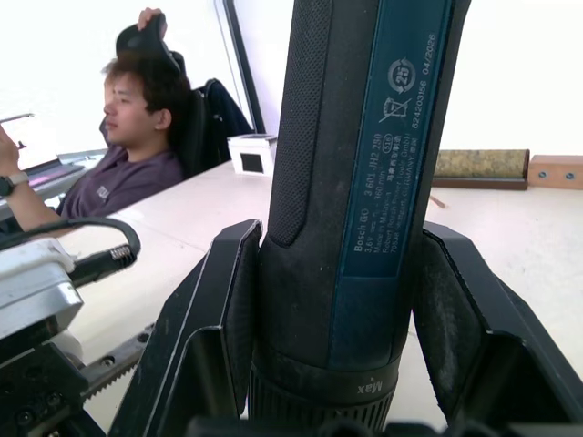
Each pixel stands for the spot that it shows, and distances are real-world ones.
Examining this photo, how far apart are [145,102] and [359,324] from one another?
3.100 feet

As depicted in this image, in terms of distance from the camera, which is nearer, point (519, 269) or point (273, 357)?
point (273, 357)

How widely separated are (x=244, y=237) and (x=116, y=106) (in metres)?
0.946

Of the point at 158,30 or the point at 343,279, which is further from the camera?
the point at 158,30

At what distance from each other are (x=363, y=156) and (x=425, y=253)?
0.092 ft

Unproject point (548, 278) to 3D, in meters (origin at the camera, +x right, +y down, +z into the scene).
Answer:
(0.231, 0.055, 0.314)

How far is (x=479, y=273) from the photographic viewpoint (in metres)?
0.067

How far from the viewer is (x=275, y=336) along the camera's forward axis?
7.9 cm

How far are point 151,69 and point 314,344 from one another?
3.124ft

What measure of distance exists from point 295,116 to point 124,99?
943mm

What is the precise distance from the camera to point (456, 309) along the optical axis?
0.065 metres

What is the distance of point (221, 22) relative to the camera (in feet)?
3.058

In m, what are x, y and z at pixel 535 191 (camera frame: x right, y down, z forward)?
(0.320, -0.033, 0.461)

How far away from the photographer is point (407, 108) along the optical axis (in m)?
0.065

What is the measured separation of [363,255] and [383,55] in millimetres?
37

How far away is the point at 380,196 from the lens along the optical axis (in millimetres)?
68

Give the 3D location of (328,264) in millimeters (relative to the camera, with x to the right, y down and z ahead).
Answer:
(7, 10, 71)

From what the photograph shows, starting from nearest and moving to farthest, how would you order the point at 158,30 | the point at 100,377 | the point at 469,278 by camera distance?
the point at 469,278 → the point at 100,377 → the point at 158,30

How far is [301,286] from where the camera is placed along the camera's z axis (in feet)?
0.242

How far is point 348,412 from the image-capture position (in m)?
0.079

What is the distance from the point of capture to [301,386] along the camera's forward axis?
0.079 metres

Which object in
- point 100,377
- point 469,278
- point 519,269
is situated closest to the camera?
point 469,278

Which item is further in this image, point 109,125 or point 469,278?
point 109,125
